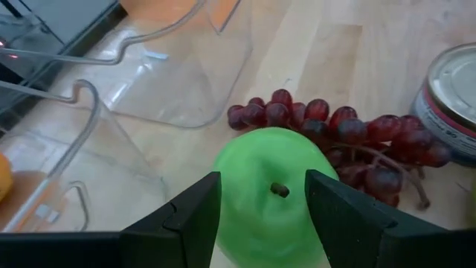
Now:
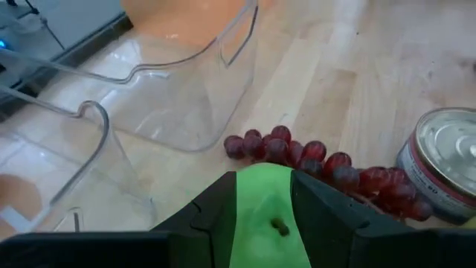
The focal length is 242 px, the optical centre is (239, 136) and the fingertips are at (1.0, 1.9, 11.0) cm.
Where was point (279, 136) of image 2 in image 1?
[279, 100]
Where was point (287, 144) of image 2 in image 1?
[286, 106]
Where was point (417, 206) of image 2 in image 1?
[433, 152]
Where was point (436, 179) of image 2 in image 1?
[454, 122]
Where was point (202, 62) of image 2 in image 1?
[195, 35]
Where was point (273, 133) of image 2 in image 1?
[273, 98]
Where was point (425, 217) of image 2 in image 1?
[442, 163]
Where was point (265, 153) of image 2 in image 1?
[267, 120]
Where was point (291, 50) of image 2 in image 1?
[289, 13]
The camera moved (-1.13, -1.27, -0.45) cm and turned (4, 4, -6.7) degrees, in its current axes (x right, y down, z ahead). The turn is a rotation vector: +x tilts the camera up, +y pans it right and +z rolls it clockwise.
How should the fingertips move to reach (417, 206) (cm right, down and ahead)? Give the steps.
Match in image 1: (433, 152)
Lens distortion: small
With the camera's turn undone = (433, 152) rotated by (-4, -4, 6.7) degrees = (404, 189)
Shift in y = 189 - 206 = -17 px
Pixels from centre = 189 - 136 = 53 px
Depth = (focal length · move down - pixels from centre · move ahead) / shift = (242 · (-1.27) - 53 · (-0.45)) / (-17) = (-307.34 - (-23.85)) / (-17) = -283.49 / (-17) = 16.7 cm
Right of the camera ≈ 12.5 cm
Down from the camera ≈ 4.9 cm
Offset = (right, down, depth) - fingertips = (12.5, 4.9, 16.7) - (1.0, 1.9, 11.0) = (11.5, 3.0, 5.7) cm
If I closed now, would that point be between the fingertips? no
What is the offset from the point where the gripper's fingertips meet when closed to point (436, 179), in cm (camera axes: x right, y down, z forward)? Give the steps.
Match in image 1: (454, 122)
Lens distortion: small
With the camera's turn undone = (454, 122) rotated by (-4, -4, 6.7) degrees = (425, 162)
Shift in y = 162 - 179 = -17 px
Pixels from centre = 162 - 136 = 26 px
Depth = (focal length · move down - pixels from centre · move ahead) / shift = (242 · (-1.27) - 26 · (-0.45)) / (-17) = (-307.34 - (-11.7)) / (-17) = -295.64 / (-17) = 17.4 cm
Right of the camera = (x - centre x) · depth / focal length = (436 - 239) · 17.4 / 242 = 14.2 cm
Down from the camera = (y - centre y) · depth / focal length = (179 - 136) · 17.4 / 242 = 3.1 cm
Offset = (right, down, depth) - fingertips = (14.2, 3.1, 17.4) - (1.0, 1.9, 11.0) = (13.2, 1.2, 6.4) cm
If I closed now, would that point be between the fingertips? no
